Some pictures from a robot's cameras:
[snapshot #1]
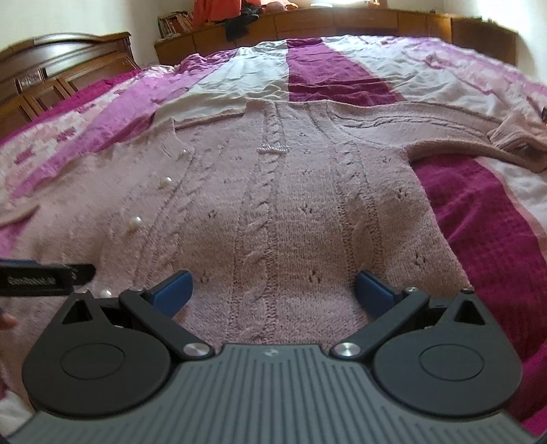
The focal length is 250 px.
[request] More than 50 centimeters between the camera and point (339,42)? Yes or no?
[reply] Yes.
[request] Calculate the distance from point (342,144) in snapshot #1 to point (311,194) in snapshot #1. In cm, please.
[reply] 10.0
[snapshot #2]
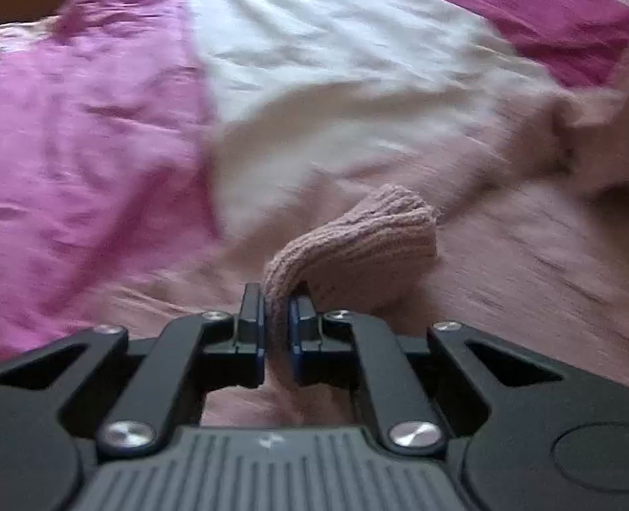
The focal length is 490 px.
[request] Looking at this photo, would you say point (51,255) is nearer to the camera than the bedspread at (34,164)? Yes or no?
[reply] Yes.
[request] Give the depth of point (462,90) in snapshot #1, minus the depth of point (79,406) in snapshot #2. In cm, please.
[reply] 26.6
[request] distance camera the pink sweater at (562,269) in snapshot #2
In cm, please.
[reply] 21.0
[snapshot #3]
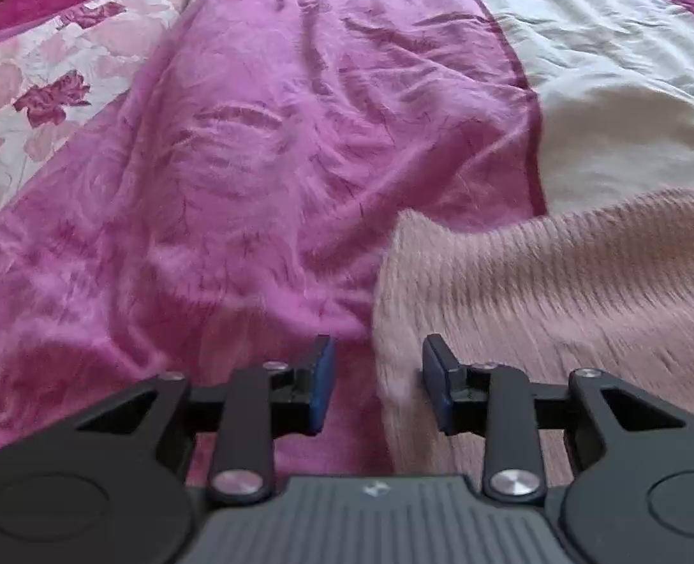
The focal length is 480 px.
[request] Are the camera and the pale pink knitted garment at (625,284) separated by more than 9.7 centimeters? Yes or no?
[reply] Yes.
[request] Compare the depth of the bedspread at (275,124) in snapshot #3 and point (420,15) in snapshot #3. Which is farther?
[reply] point (420,15) in snapshot #3
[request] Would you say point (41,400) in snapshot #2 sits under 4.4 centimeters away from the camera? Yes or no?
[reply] No.
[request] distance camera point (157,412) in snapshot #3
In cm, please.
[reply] 8.1
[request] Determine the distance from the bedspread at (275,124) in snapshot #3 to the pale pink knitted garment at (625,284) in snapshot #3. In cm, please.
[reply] 23.6
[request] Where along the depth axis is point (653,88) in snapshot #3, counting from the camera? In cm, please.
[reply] 27.7
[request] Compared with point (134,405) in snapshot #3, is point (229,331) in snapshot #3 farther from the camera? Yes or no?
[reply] Yes.
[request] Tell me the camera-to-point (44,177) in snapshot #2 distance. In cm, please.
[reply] 41.9
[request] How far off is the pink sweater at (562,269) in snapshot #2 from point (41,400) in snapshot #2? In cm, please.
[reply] 21.4
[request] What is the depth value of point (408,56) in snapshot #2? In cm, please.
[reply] 42.7
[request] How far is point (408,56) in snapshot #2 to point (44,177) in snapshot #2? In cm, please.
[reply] 36.8
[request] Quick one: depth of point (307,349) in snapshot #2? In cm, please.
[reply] 10.5
